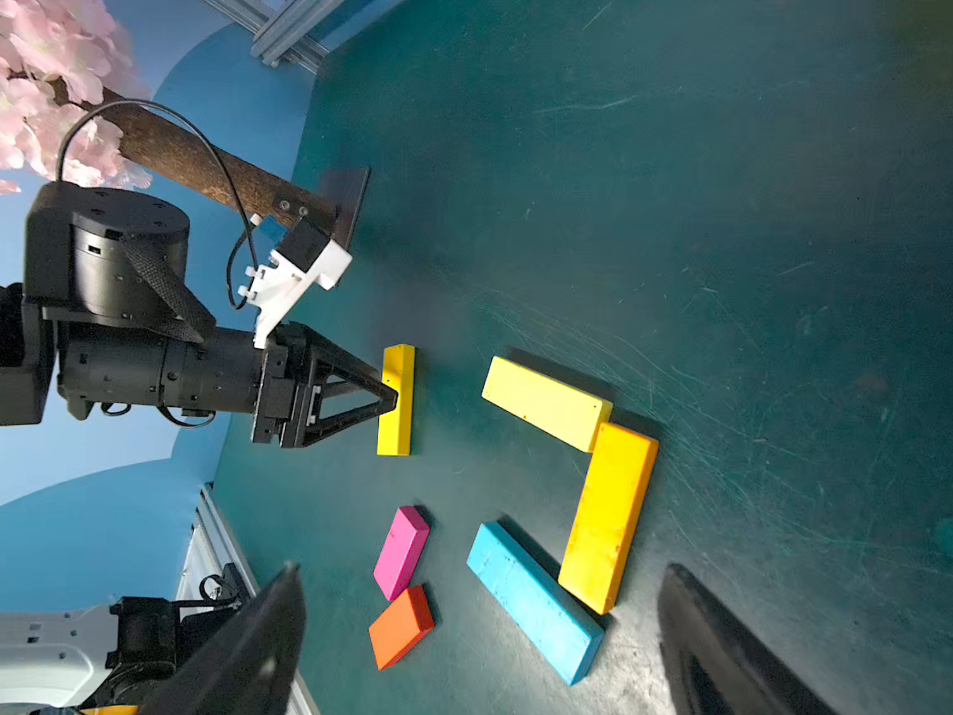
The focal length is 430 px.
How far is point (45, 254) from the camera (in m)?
0.225
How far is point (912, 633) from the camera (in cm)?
15.2
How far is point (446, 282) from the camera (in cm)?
37.2
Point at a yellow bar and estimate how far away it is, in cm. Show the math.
Pixel: (625, 454)
Edges: (582, 601), (631, 431)
Apparent size = √((631 − 582)² + (601 − 431)²) = 177 px
Actual size ≈ 8.9 cm
Distance from the camera = focal length × actual size ÷ apparent size = 430 × 8.9 ÷ 177 = 21.6 cm
